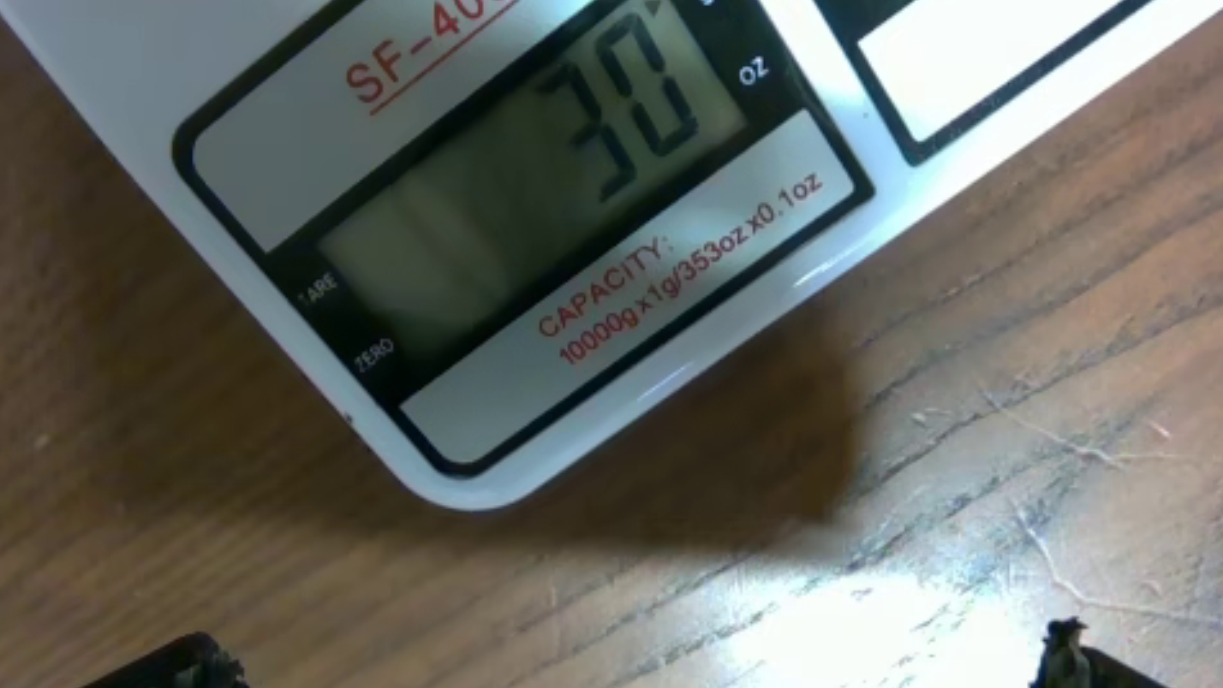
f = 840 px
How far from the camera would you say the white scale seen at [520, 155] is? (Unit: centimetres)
About 10.2 centimetres from the camera.
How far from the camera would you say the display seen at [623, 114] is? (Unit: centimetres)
About 10.1 centimetres from the camera.
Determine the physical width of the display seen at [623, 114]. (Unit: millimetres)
The display seen at [623, 114]: about 19 millimetres.
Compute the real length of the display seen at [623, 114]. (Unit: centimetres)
Looks like 5.1 centimetres.
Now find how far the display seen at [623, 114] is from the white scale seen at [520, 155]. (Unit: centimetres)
~1.3 centimetres
